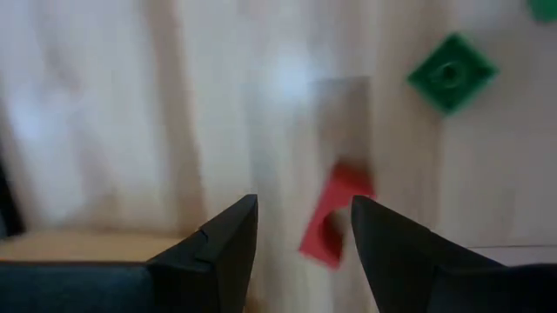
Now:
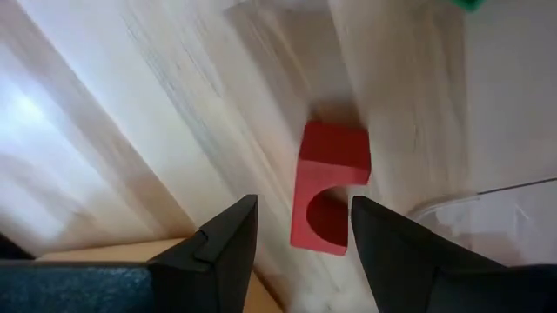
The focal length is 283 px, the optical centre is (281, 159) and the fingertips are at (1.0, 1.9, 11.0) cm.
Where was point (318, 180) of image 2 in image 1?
[333, 200]
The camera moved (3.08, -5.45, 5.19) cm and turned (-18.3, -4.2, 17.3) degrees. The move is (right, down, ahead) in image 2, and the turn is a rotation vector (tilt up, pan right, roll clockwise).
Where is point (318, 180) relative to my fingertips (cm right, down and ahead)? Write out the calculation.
Same point in image 1: (333, 200)
Lens distortion: small
Corrected for the turn = (333, 200) rotated by (18.3, 4.2, -17.3) degrees = (352, 89)
Parallax in y = 89 - 180 = -91 px
Pixels from centre = 89 - 159 = -70 px
Depth = (focal length · move down - pixels from centre · move ahead) / parallax = (283 · (-5.45) - (-70) · 5.19) / (-91) = (-1542.35 - (-363.3)) / (-91) = -1179.05 / (-91) = 13.0 cm
Right of the camera = (x - centre x) · depth / focal length = (318 - 281) · 13.0 / 283 = 1.7 cm
Down from the camera = (y - centre y) · depth / focal length = (180 - 159) · 13.0 / 283 = 1.0 cm
From the fingertips = (right, down, depth) - fingertips = (1.7, 1.0, 13.0) - (1.0, 1.9, 11.0) = (0.7, -0.9, 2.0) cm
Would closing now pinch that exact spot? no
